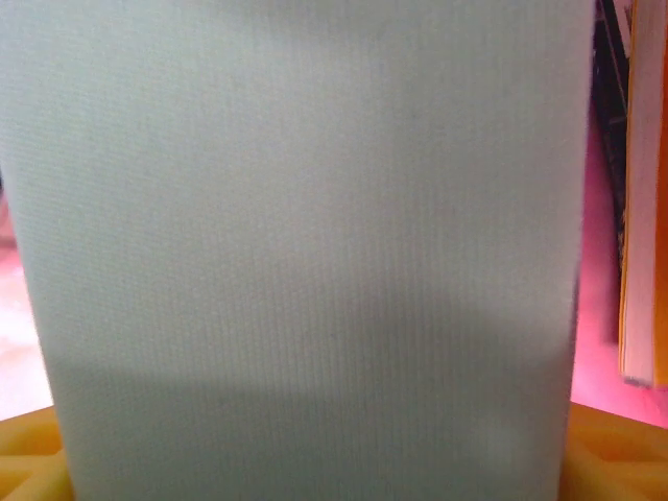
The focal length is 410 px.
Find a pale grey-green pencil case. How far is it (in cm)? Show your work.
Position in the image: (313, 251)
Opposite edges: (20, 250), (578, 250)
Apparent size = 578 - 20 = 558 px
True size: about 7.9 cm
Distance from the camera = focal length * true size / apparent size = 410 * 7.9 / 558 = 5.8 cm
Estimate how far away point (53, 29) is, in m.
0.055
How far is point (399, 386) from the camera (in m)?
0.060
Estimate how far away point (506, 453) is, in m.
0.061
